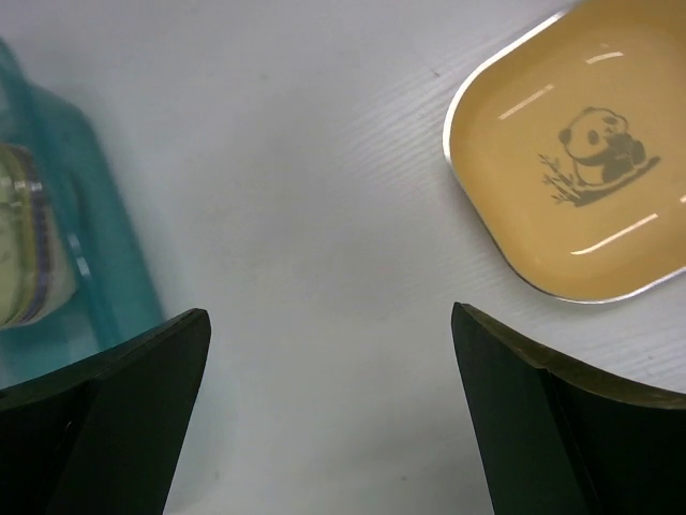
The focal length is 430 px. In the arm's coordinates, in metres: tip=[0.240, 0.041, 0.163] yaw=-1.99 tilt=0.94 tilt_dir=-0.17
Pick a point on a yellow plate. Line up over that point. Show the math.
Yellow plate: at (565, 131)
Spot straight below the gripper: (405, 294)
Error right in the picture ≈ 0.098 m
Error up in the picture ≈ 0.095 m
Picture right, in the arm's axes = (cos(yaw), sin(yaw)) = (cos(-1.99), sin(-1.99)) = (-0.407, -0.913)
Picture up, in the arm's axes = (-sin(yaw), cos(yaw)) = (0.913, -0.407)
Move = error right · picture right + error up · picture up = 0.098 · (-0.407, -0.913) + 0.095 · (0.913, -0.407) = (0.047, -0.128) m
Target = tip + move = (0.240, 0.041) + (0.047, -0.128) = (0.287, -0.087) m
Distance to move = √(0.047² + (-0.128)²) = 0.136 m
Already lined up (within 0.02 m)? 0.136 ≥ 0.02, so no
